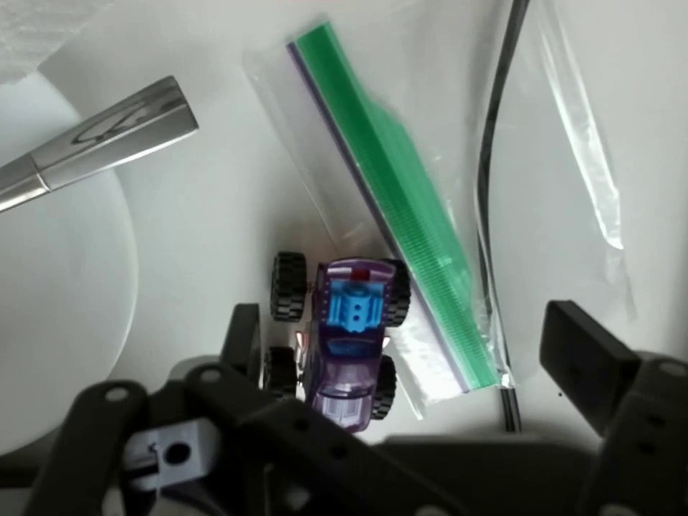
further back: the surface at column 562, row 258 or the surface at column 7, row 335 = the surface at column 562, row 258
the surface at column 646, row 331 depth from viewpoint = 25.2 centimetres
the surface at column 575, row 128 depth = 22.0 centimetres
depth to the surface at column 620, row 180 = 23.0 centimetres
the surface at column 448, row 304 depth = 22.3 centimetres
3D dist the surface at column 448, row 304 to the surface at column 160, row 314 = 11.8 centimetres
range to the surface at column 160, row 314 = 20.5 centimetres
